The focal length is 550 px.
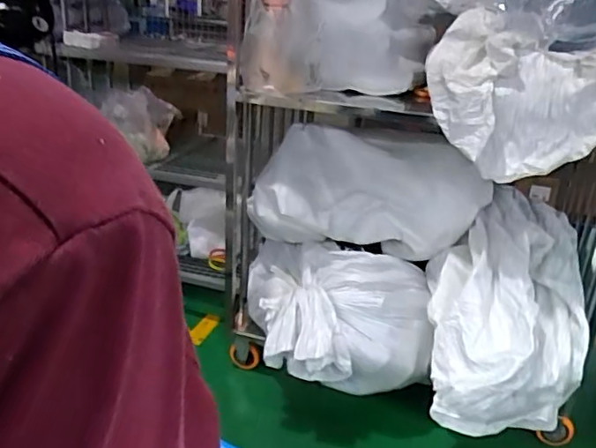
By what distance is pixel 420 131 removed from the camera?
1.772 m

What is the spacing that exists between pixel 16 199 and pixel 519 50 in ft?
4.532

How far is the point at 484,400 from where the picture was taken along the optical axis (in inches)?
50.92

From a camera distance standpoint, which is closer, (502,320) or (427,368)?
(502,320)

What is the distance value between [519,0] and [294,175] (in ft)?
2.590

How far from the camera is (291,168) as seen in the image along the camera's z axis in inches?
68.43

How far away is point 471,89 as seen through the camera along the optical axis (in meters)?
1.277

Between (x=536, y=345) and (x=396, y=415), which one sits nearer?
(x=536, y=345)

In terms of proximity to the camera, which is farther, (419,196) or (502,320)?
(419,196)

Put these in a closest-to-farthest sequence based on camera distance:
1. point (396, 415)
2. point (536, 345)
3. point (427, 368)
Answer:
1. point (536, 345)
2. point (427, 368)
3. point (396, 415)

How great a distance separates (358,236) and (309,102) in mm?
444

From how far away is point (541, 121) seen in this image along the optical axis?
50.29 inches

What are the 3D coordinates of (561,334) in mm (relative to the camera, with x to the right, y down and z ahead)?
(660, 277, 1381)

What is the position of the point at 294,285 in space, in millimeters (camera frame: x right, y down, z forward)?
(-9, 188, 1687)

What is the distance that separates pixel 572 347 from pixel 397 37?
0.981 metres

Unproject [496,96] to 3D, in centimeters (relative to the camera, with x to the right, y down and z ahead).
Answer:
(45.7, -29.3, 126.5)

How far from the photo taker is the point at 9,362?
8.3 cm

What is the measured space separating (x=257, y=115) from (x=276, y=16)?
442 mm

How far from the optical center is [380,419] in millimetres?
1681

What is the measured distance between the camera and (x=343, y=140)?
175.9cm

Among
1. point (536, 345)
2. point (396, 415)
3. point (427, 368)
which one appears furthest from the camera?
point (396, 415)

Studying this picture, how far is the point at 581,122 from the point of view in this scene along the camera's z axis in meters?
1.230

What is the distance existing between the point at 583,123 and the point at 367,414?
1025 mm
